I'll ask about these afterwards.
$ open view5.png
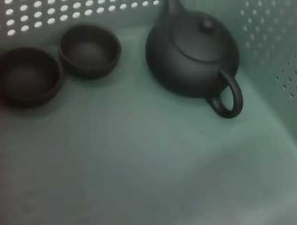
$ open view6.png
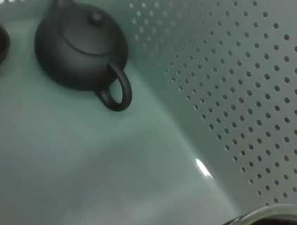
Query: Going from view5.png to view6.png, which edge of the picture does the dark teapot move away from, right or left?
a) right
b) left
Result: a
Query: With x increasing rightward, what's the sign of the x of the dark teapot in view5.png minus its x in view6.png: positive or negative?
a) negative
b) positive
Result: b
